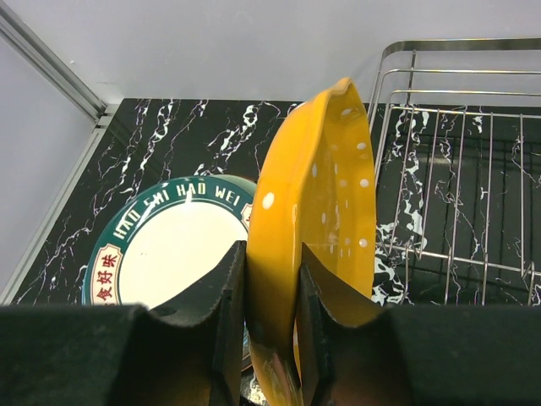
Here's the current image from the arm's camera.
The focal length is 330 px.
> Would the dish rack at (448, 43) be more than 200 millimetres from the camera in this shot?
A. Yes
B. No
A
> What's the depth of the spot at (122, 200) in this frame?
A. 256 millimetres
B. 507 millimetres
B
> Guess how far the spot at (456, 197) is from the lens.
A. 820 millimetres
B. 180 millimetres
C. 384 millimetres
C
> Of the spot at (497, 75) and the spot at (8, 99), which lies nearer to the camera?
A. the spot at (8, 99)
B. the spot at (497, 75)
B
